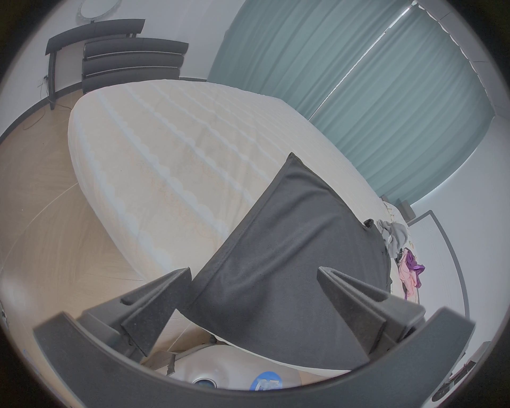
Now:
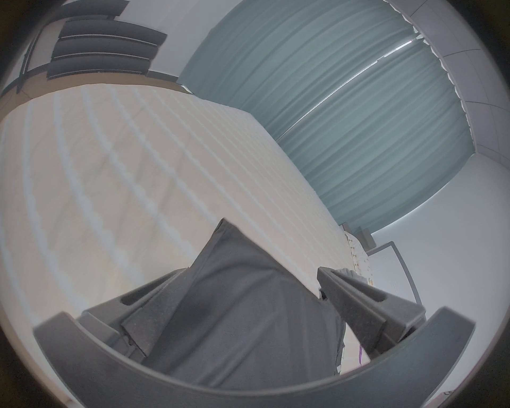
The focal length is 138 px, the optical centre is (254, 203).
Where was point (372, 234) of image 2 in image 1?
[411, 206]
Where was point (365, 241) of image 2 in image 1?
[405, 212]
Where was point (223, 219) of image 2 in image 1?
[291, 153]
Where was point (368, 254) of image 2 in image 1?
[408, 224]
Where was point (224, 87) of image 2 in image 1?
[251, 80]
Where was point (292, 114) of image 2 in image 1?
[318, 95]
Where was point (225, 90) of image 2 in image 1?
[253, 83]
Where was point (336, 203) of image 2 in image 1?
[373, 175]
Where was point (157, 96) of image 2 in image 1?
[219, 88]
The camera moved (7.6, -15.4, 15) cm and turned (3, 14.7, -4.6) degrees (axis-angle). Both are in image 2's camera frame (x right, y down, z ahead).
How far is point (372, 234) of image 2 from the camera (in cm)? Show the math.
In image 1: (411, 206)
Lens distortion: too large to triangulate
Depth by eye ~ 149.1 cm
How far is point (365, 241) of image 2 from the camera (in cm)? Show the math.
In image 1: (405, 212)
Lens distortion: too large to triangulate
Depth by eye ~ 143.5 cm
